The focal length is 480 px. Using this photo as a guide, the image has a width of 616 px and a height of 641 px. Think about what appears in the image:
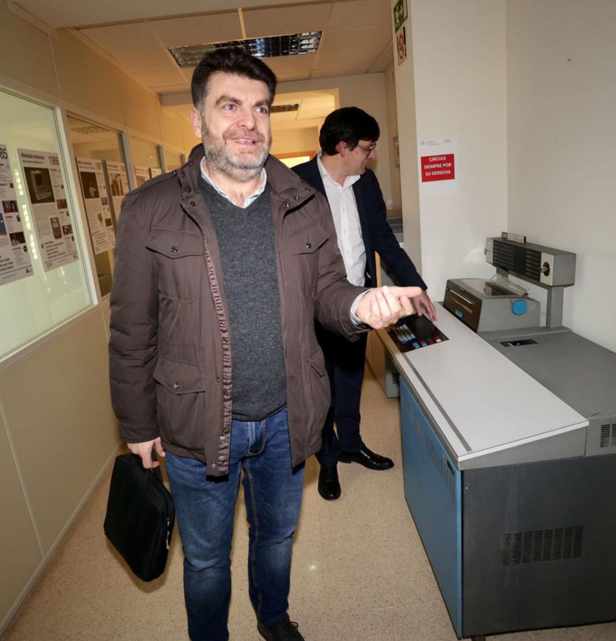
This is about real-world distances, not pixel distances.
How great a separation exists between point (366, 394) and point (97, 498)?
73.5 inches

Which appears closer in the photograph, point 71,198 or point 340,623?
point 340,623

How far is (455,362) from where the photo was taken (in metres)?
1.69

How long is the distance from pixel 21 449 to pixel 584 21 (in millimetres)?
2641

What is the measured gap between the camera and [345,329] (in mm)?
1229

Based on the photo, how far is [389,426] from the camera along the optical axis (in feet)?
9.88

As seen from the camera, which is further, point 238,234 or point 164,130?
point 164,130

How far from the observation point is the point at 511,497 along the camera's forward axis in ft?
4.36

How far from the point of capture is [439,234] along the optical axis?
2.43 meters

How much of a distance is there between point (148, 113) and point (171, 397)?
4.12m

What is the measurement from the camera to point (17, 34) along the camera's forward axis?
2235mm

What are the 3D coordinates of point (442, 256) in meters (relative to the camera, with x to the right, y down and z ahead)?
(0.69, -0.33, 2.45)

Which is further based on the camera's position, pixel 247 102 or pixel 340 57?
pixel 340 57

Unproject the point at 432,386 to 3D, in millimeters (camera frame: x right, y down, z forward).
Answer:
(399, 213, 1540)

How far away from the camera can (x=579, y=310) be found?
184cm

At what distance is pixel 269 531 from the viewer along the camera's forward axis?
1428 millimetres

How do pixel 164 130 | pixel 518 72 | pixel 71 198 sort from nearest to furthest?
pixel 518 72
pixel 71 198
pixel 164 130

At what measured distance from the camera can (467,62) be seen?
2.25 m

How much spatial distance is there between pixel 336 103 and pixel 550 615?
16.5 feet

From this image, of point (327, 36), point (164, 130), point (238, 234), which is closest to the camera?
point (238, 234)

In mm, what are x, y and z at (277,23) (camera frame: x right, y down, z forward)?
(-217, -2123, 3401)

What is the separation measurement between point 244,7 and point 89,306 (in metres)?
2.03

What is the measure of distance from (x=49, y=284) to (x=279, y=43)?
2.83 meters
